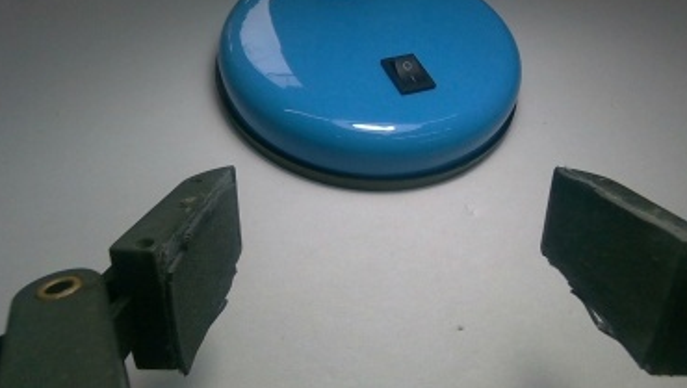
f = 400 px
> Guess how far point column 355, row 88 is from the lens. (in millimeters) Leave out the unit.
158
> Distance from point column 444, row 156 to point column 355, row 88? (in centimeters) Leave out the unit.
4.4
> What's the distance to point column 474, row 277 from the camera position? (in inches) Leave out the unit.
5.6
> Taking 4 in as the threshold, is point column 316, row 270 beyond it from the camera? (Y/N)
Y
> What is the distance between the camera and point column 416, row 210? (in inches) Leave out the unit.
6.2
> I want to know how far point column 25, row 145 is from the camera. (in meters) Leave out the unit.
0.164
